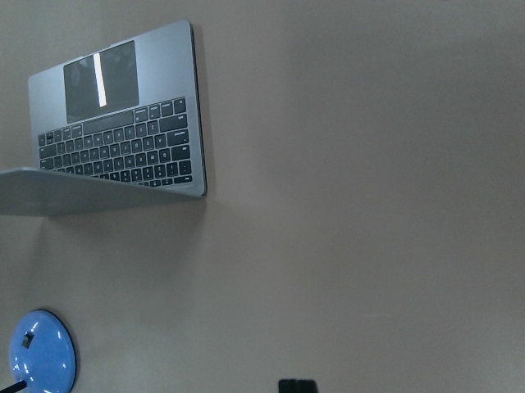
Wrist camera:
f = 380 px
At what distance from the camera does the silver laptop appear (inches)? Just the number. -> 19.3
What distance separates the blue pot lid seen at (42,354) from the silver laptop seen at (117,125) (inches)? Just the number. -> 14.0
